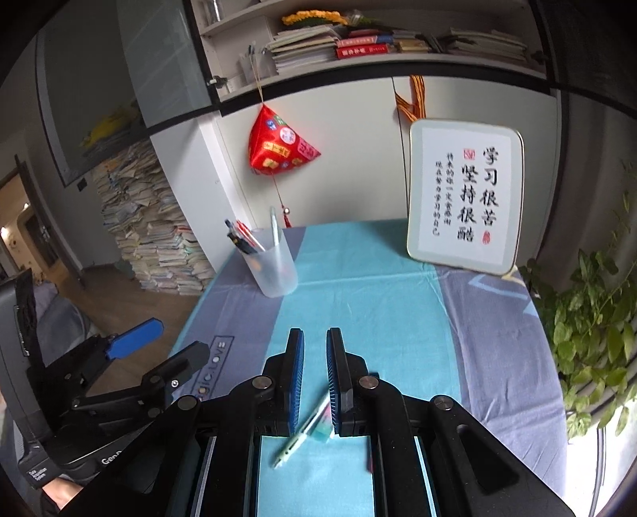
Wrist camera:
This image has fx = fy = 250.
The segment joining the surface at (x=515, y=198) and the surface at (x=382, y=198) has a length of 17.4 inches.
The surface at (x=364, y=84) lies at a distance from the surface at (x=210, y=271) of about 40.0 inches.
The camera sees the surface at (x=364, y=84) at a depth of 18.6 inches.
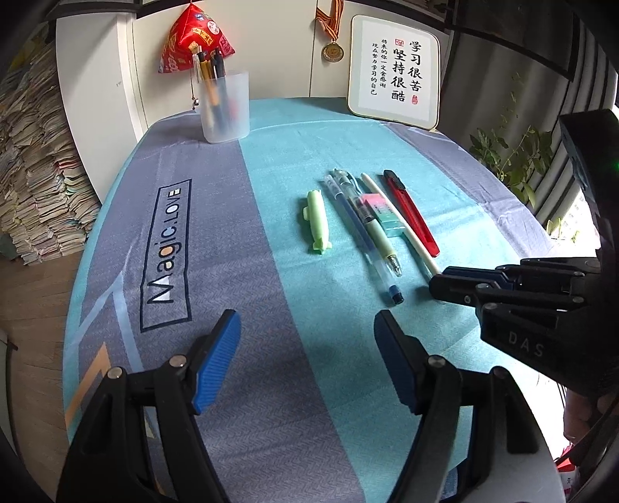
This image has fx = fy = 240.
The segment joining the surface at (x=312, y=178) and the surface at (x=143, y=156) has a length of 9.9 inches.
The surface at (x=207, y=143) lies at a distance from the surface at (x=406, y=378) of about 13.3 inches.
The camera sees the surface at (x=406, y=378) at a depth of 2.8 inches.
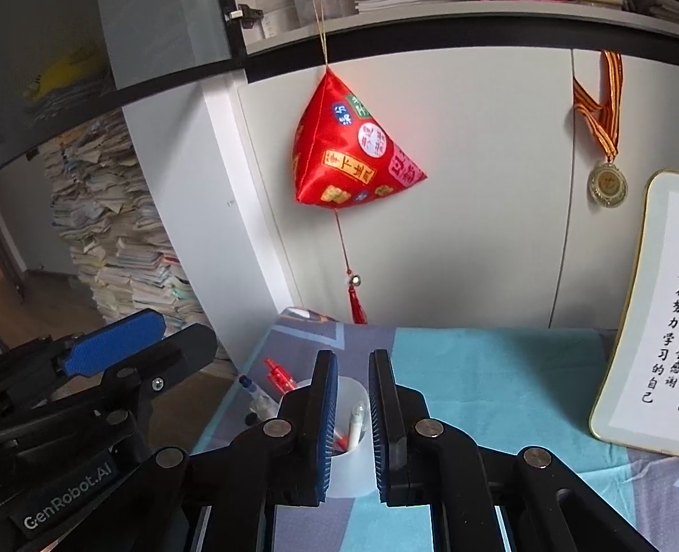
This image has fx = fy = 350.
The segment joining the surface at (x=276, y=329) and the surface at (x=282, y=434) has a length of 15.6 inches.
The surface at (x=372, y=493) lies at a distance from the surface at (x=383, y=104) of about 18.8 inches.
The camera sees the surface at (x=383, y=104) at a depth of 18.1 inches.
